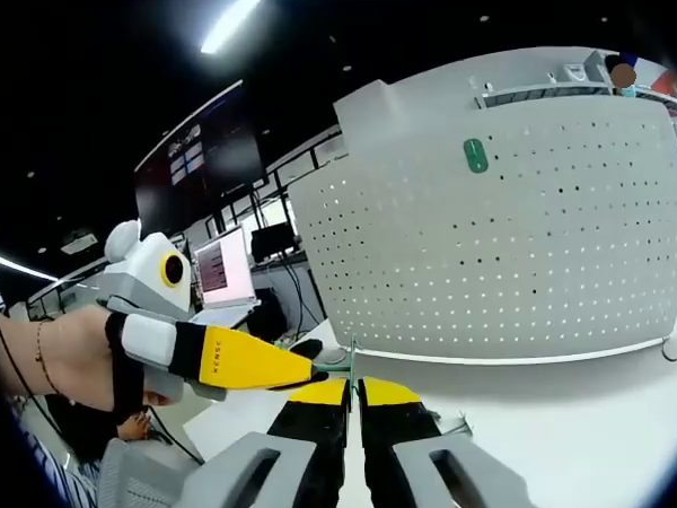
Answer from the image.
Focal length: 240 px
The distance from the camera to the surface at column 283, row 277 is 97.7 in.
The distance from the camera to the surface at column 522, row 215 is 8.9 in.
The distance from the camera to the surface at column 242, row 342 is 3.7 in.
